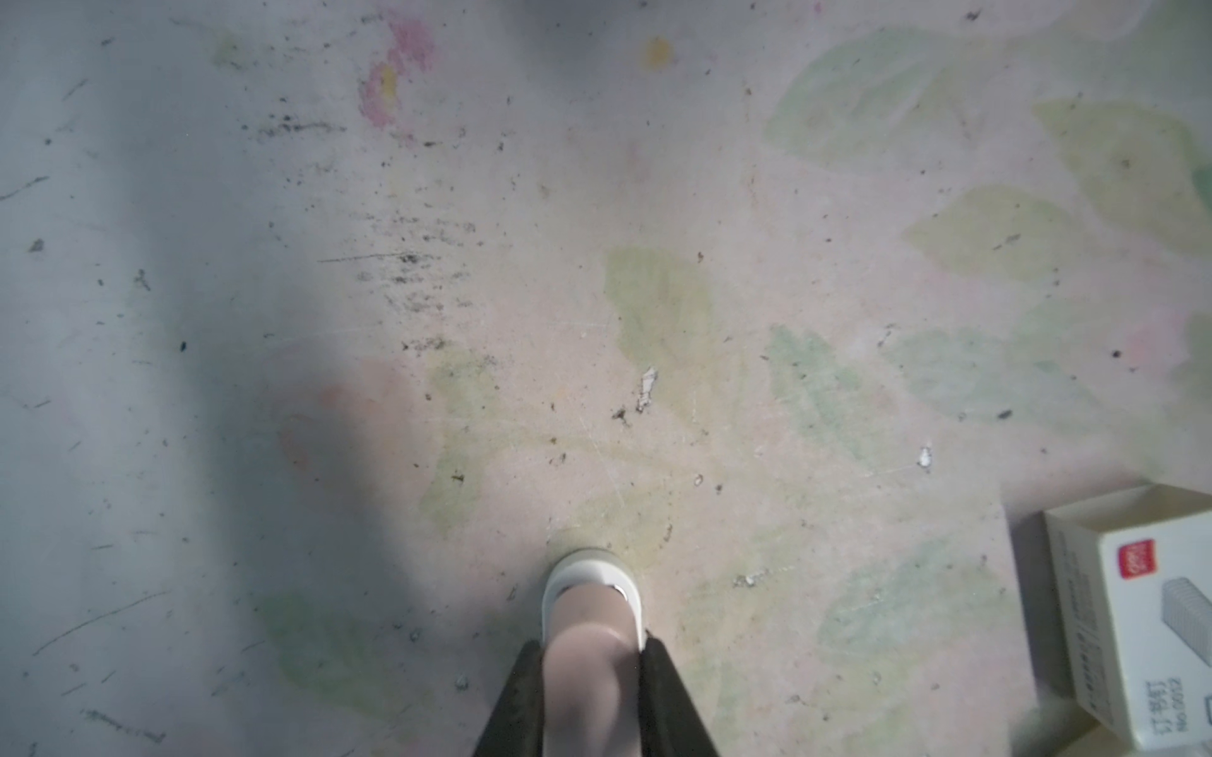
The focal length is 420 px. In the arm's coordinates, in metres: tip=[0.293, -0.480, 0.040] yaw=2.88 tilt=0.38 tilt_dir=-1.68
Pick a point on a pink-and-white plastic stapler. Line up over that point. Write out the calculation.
Pink-and-white plastic stapler: pixel (592, 609)
Where the gripper would land: (586, 656)
Error right in the image ≈ 0.001 m
Error up in the image ≈ 0.009 m
Image right, in the arm's axes = (cos(yaw), sin(yaw)) = (cos(2.88), sin(2.88)) = (-0.966, 0.259)
Image up, in the arm's axes = (-sin(yaw), cos(yaw)) = (-0.259, -0.966)
Move = error right × image right + error up × image up = 0.001 × (-0.966, 0.259) + 0.009 × (-0.259, -0.966) = (-0.003, -0.008) m
Target = tip + move = (0.293, -0.480) + (-0.003, -0.008) = (0.290, -0.488) m
Length of the move = √((-0.003)² + (-0.008)²) = 0.009 m
Lined up before moving (within 0.02 m)? 0.009 < 0.02, so yes
